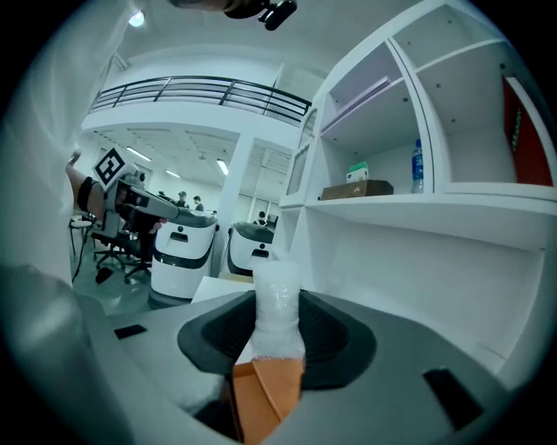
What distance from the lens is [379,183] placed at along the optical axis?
1.066ft

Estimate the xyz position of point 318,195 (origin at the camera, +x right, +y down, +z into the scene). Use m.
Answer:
(0.159, -0.115, 0.514)

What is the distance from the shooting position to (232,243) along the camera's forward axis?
1.27m

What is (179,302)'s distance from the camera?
1000 millimetres

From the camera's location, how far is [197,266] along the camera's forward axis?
1.12 meters

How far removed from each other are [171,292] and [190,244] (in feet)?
1.80

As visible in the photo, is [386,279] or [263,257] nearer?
[386,279]

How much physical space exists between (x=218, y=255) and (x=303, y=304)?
1.94m

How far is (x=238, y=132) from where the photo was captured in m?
1.75

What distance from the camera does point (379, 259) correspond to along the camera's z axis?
16.25 inches

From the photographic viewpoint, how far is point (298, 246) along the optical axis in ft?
1.68

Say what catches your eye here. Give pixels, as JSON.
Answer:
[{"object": "orange box", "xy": [265, 395]}]

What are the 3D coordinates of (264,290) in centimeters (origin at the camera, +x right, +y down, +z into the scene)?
(-1.1, 5.0, 9.1)

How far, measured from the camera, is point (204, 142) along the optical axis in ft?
8.11

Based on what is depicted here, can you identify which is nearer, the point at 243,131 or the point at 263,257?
the point at 263,257

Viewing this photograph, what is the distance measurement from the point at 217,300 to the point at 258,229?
1215 millimetres

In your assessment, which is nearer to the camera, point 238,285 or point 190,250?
point 238,285

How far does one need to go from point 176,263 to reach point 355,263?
140.4 cm
